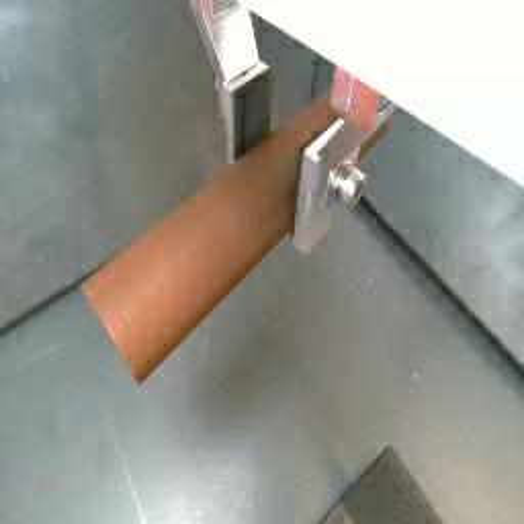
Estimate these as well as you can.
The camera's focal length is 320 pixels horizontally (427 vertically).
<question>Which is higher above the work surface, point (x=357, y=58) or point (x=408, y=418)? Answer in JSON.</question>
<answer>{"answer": "point (x=357, y=58)"}</answer>
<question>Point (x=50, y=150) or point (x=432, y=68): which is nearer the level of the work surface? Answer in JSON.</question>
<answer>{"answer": "point (x=50, y=150)"}</answer>
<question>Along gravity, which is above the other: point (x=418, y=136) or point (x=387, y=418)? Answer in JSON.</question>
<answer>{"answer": "point (x=418, y=136)"}</answer>
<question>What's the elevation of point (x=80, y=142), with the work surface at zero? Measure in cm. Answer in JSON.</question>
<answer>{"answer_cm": 6.2}</answer>
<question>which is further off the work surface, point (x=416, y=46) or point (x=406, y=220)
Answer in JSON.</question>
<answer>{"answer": "point (x=416, y=46)"}</answer>
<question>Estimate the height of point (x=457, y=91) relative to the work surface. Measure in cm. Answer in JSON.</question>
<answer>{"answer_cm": 18.8}</answer>
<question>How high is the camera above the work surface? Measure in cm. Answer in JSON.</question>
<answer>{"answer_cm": 22.3}</answer>
